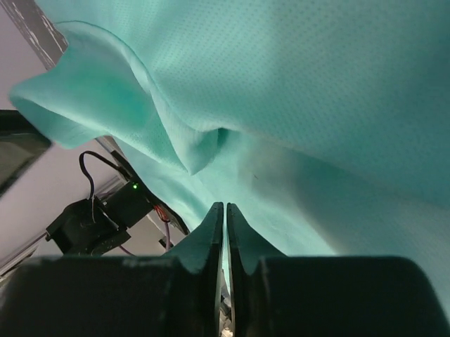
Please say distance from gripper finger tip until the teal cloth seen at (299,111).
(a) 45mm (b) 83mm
(b) 83mm

